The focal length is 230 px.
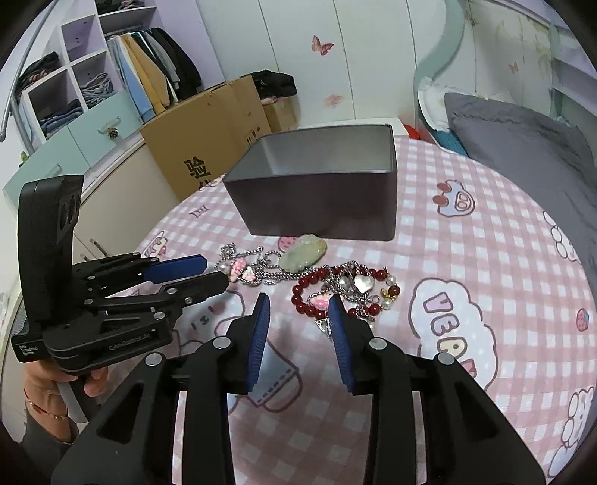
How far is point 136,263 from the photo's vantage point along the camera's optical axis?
15.5cm

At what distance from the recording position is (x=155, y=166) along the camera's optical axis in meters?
0.87

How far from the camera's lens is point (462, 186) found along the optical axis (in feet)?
0.68

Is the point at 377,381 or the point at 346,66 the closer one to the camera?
the point at 377,381

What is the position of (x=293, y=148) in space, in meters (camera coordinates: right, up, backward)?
(-0.004, 0.093, -0.213)

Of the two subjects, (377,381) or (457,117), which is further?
(457,117)

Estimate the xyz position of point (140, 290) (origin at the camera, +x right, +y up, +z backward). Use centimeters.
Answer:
(-18.0, -5.4, -21.7)

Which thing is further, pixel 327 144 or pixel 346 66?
pixel 346 66

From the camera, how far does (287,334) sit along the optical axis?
0.15m

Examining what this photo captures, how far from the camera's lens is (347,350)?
7.9 cm

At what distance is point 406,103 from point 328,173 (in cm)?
134.1

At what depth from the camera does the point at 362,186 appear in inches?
6.02

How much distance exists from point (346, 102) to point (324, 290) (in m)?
1.34

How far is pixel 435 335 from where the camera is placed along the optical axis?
0.12 meters

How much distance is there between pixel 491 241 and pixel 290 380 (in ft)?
0.66

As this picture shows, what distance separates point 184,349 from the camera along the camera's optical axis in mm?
159

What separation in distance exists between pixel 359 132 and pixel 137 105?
43.95 inches
